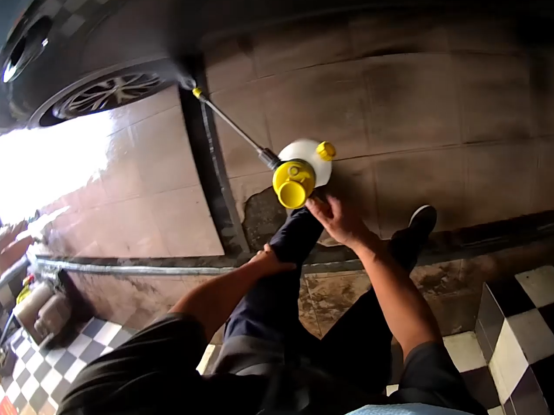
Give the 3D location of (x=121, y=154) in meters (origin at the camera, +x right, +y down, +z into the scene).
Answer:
(-0.877, -0.276, 1.295)

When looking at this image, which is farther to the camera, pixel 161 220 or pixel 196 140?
pixel 161 220

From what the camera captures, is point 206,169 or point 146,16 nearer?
point 146,16

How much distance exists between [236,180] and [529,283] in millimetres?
1521

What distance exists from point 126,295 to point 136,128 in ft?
3.827

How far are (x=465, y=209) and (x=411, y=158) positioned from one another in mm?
381

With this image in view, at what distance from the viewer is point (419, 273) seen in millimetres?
1100

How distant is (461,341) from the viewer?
1.200m

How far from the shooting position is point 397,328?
397 mm

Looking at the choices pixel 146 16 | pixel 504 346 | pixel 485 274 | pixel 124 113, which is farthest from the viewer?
pixel 124 113

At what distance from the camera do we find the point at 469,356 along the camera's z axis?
1.082 metres

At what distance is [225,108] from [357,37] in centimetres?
60.7

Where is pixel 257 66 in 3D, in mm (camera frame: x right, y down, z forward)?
(-96, -561, 978)

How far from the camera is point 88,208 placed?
158.4 centimetres

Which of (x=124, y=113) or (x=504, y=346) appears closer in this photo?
(x=504, y=346)

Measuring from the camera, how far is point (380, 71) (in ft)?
2.883

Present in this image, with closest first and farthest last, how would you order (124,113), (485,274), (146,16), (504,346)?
1. (146,16)
2. (504,346)
3. (485,274)
4. (124,113)

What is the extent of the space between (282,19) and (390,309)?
105.3 cm

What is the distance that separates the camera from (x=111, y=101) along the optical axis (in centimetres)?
95.0

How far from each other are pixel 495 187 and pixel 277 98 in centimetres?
100.6

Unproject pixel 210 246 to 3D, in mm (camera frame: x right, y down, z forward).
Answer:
(-339, 195, 1317)

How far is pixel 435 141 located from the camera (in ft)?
2.924

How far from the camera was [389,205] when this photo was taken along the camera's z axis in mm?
1130
